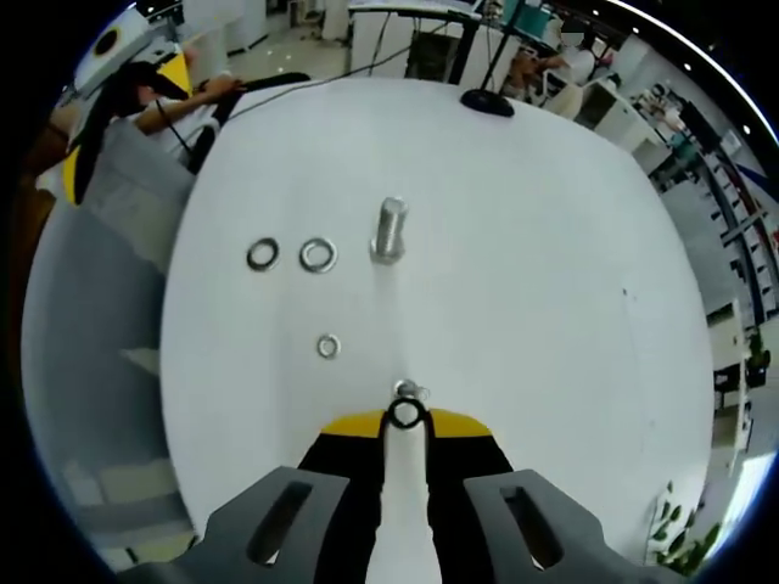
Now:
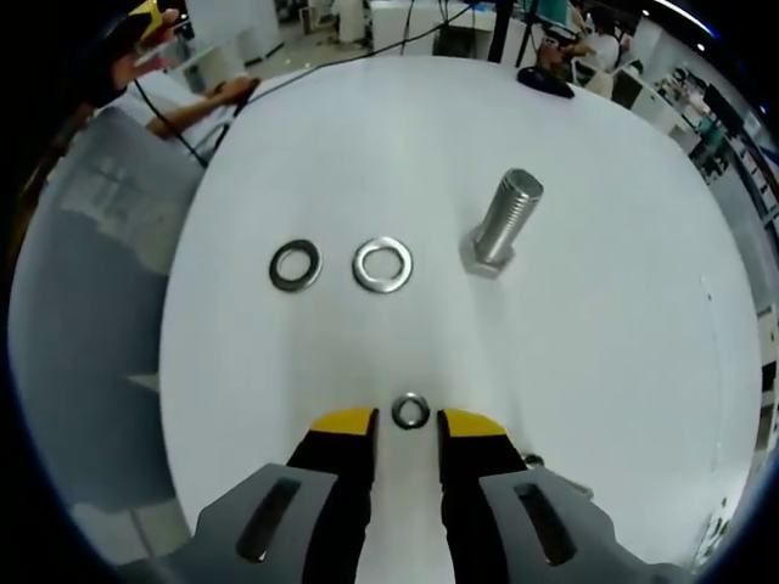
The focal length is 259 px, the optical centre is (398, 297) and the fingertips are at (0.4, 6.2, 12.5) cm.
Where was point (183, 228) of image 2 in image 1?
[179, 226]
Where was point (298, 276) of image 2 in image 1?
[266, 262]
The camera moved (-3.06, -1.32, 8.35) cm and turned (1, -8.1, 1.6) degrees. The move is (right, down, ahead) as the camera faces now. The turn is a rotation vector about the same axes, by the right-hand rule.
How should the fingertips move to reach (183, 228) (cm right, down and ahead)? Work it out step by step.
Match in image 1: (179, 226)
Lens distortion: too large to triangulate
Depth by eye ≈ 16.9 cm
Right of the camera ≈ -19.6 cm
Down from the camera ≈ -6.3 cm
Offset = (right, down, depth) − fingertips = (-19.6, -6.3, 16.9) − (0.4, 6.2, 12.5) = (-20.0, -12.5, 4.4) cm
Is that point where the fingertips would close? no
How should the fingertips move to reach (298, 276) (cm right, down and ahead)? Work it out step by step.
Match in image 1: (266, 262)
Lens distortion: too large to triangulate
Depth by eye ≈ 14.8 cm
Right of the camera ≈ -6.0 cm
Down from the camera ≈ -1.3 cm
Offset = (right, down, depth) − fingertips = (-6.0, -1.3, 14.8) − (0.4, 6.2, 12.5) = (-6.4, -7.5, 2.3) cm
Is that point where the fingertips would close? no
